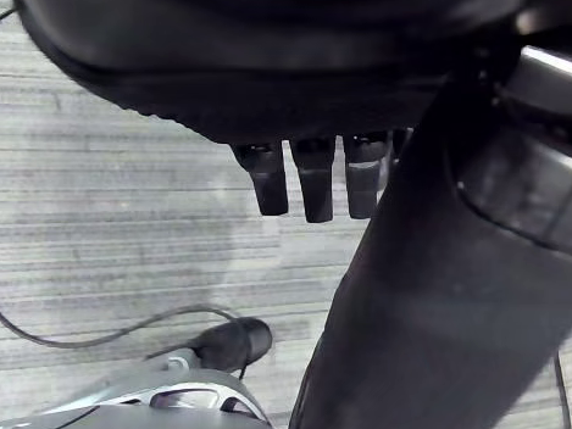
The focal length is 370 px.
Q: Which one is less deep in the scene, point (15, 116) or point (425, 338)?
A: point (425, 338)
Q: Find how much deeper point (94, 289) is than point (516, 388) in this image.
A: 50.6 centimetres
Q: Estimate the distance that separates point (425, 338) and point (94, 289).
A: 59.3 centimetres
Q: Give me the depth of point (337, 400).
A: 8.0 centimetres
